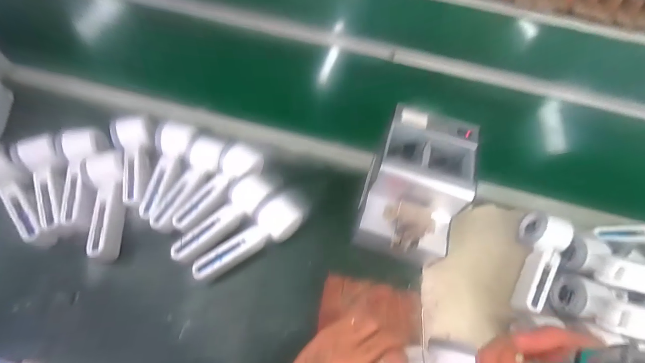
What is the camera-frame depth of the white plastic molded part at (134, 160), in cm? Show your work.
Edge pixels: (121, 117), (137, 206)
True size across the line of sight ≈ 14.1 cm
Apparent size = √((137 - 121)² + (206 - 117)²) = 90 px
Focal length ≈ 290 px
Distance = focal length · true size / apparent size = 290 · 14.1 / 90 = 45.4 cm
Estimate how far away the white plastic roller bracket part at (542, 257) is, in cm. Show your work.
Edge pixels: (552, 215), (517, 310)
True size across the line of sight ≈ 15.3 cm
Apparent size = √((552 - 517)² + (310 - 215)²) = 101 px
Distance = focal length · true size / apparent size = 290 · 15.3 / 101 = 43.9 cm
